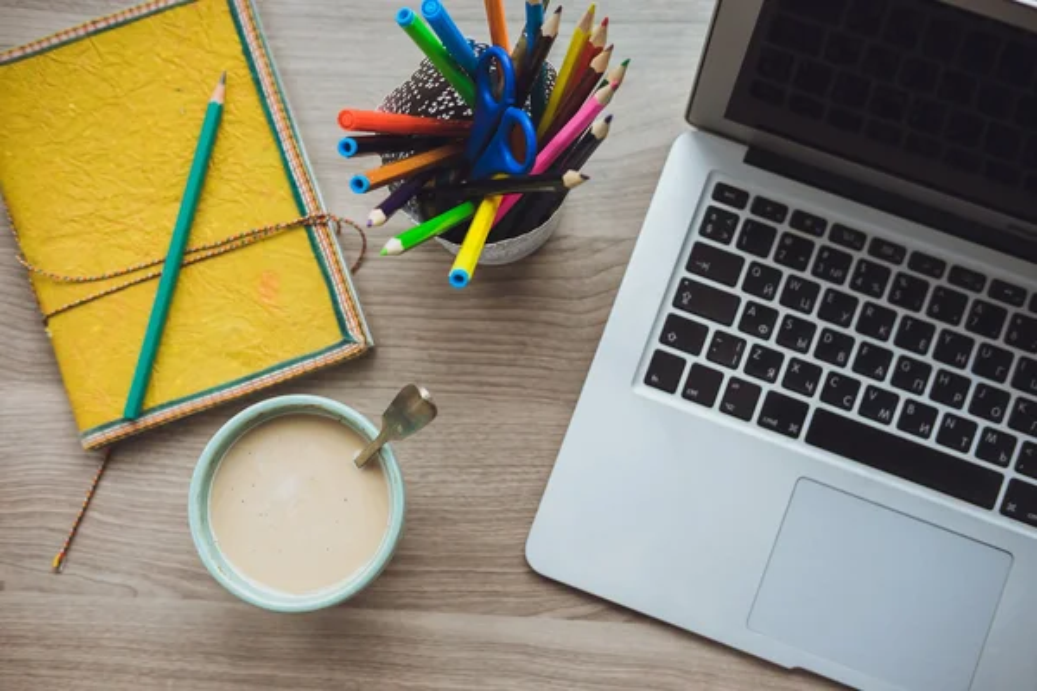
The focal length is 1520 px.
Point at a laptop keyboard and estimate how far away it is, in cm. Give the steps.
Pixel: (858, 348)
Edge pixels: (681, 272), (1034, 431)
Apparent span = √((1034 − 681)² + (431 − 272)²) = 387 px
Physical span ≈ 17.5 cm
Distance = focal length × physical span / apparent span = 1520 × 17.5 / 387 = 68.7 cm
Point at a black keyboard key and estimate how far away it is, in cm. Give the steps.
Pixel: (904, 458)
Edge pixels: (811, 424), (998, 493)
Apparent span = √((998 − 811)² + (493 − 424)²) = 199 px
Physical span ≈ 9.0 cm
Distance = focal length × physical span / apparent span = 1520 × 9.0 / 199 = 68.7 cm
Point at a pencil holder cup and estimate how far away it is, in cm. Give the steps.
Pixel: (453, 107)
Edge pixels: (419, 66), (522, 258)
Apparent span = √((522 − 419)² + (258 − 66)²) = 218 px
Physical span ≈ 9.8 cm
Distance = focal length × physical span / apparent span = 1520 × 9.8 / 218 = 68.3 cm
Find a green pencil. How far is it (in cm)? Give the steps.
Pixel: (175, 256)
Edge pixels: (130, 418), (223, 73)
Apparent span = √((223 − 130)² + (418 − 73)²) = 357 px
Physical span ≈ 16.8 cm
Distance = focal length × physical span / apparent span = 1520 × 16.8 / 357 = 71.5 cm
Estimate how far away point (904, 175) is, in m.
0.671
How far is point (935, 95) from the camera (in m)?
0.630
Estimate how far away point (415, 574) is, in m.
0.716
